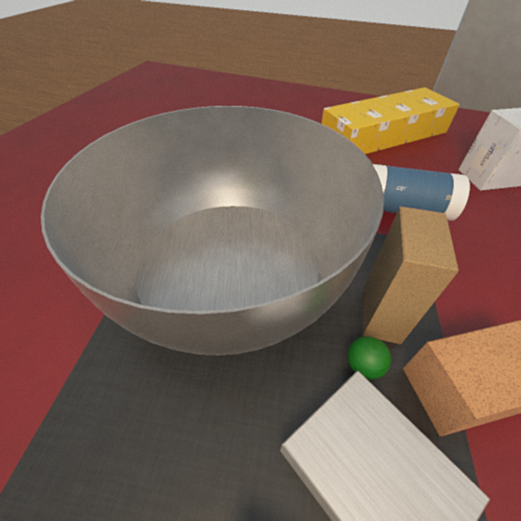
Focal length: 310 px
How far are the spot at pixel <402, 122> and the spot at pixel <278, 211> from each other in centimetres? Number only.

24.4

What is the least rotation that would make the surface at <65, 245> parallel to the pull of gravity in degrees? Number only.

4

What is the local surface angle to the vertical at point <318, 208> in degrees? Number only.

25

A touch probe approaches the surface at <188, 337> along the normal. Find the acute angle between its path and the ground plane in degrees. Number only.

4

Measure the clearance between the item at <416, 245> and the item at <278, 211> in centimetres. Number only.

1.3

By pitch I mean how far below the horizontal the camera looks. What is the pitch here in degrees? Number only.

49

